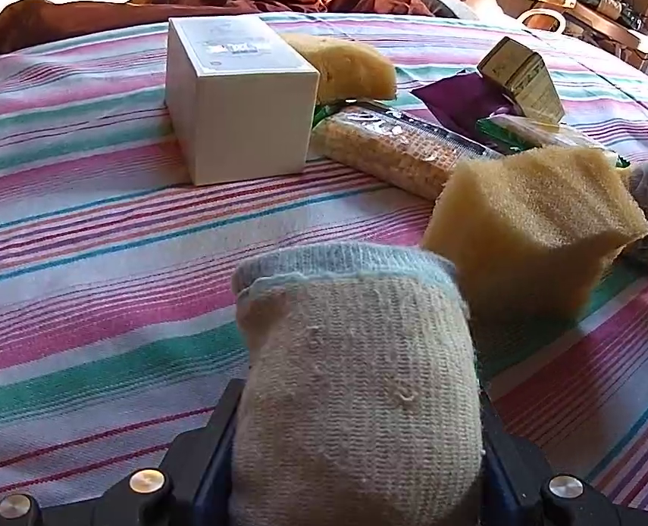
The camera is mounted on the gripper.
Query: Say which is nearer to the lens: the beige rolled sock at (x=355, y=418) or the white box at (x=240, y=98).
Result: beige rolled sock
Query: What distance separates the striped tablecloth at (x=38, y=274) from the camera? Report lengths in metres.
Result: 0.144
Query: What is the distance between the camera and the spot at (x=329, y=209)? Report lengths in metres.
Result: 0.194
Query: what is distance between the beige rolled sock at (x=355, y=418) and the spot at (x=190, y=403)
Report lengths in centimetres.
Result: 5.8
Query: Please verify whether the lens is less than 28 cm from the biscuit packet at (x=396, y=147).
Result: Yes
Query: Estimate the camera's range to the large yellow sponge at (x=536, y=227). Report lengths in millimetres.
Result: 118
